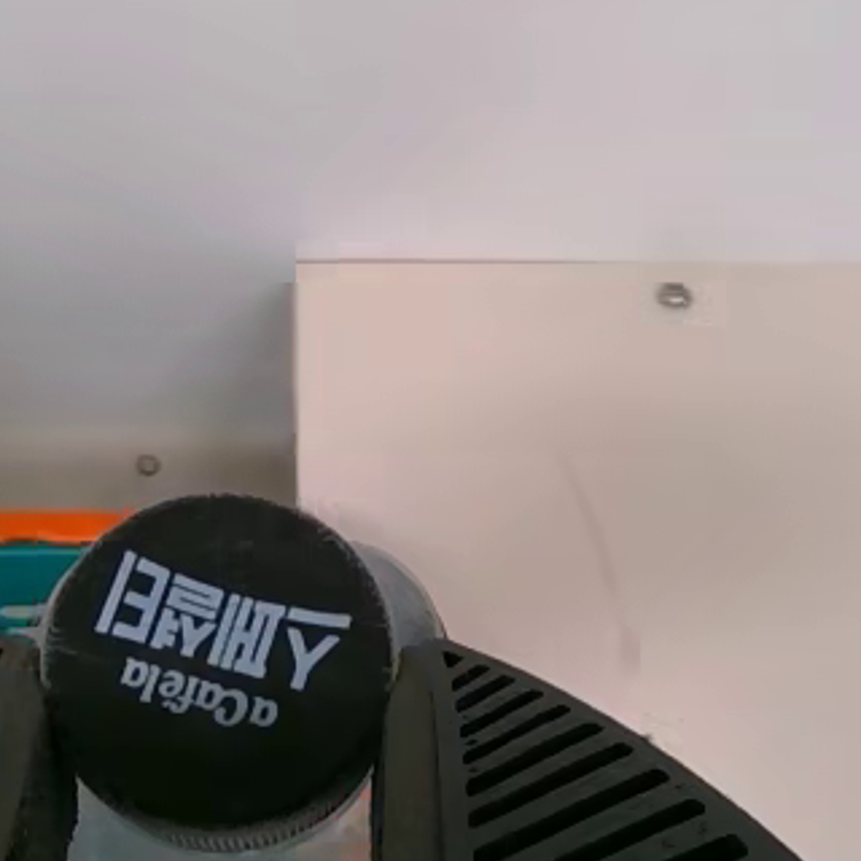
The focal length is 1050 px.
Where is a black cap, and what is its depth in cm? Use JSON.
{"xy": [221, 630], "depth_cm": 11.6}
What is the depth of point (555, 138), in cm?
41.4
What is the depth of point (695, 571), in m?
0.415
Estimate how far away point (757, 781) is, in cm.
38.2
